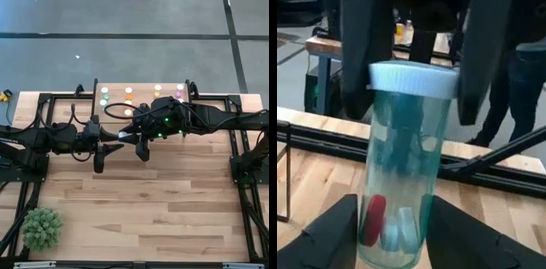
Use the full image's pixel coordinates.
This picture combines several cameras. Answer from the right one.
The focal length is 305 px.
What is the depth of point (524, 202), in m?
0.61
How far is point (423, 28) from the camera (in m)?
0.16
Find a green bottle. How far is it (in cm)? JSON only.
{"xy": [401, 169], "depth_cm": 9.3}
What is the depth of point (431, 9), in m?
0.15
